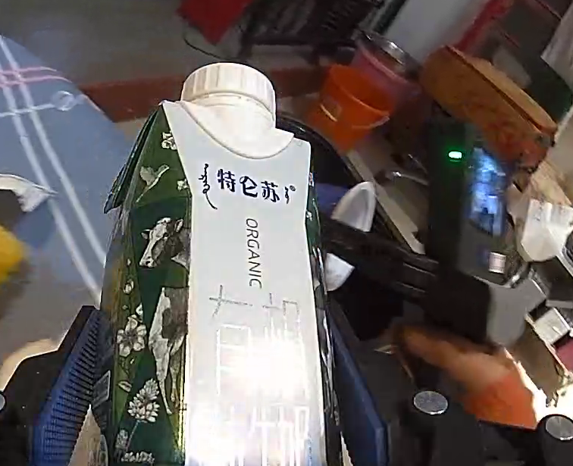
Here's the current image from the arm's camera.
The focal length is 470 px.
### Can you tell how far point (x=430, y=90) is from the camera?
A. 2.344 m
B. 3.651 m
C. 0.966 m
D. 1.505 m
D.

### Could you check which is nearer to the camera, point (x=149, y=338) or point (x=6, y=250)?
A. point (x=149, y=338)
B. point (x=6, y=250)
A.

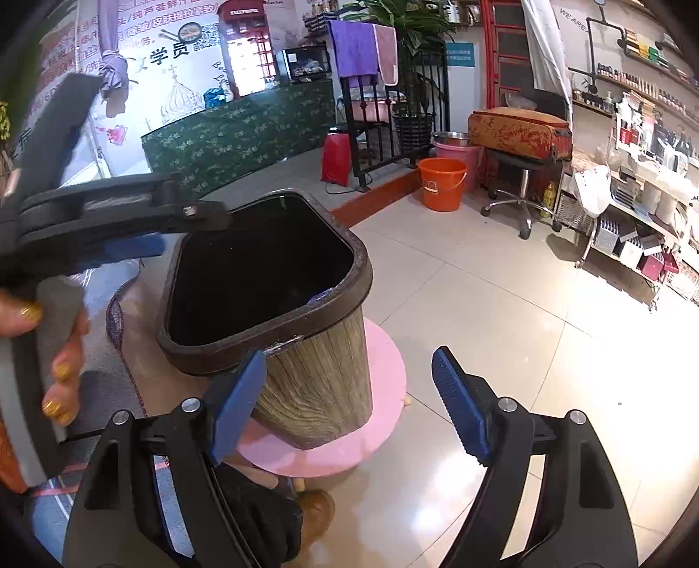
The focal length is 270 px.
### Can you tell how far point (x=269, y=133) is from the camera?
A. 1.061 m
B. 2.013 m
B.

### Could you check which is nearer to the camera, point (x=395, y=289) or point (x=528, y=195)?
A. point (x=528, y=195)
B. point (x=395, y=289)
B.

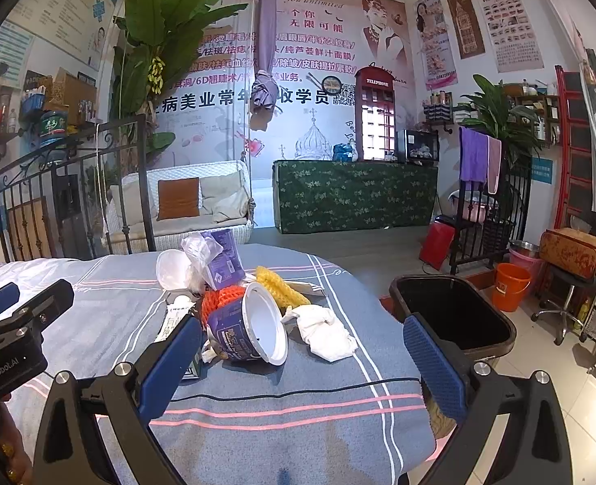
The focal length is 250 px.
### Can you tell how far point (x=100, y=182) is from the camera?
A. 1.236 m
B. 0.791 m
B.

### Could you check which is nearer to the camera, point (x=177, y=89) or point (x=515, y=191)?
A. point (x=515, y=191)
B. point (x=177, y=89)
A.

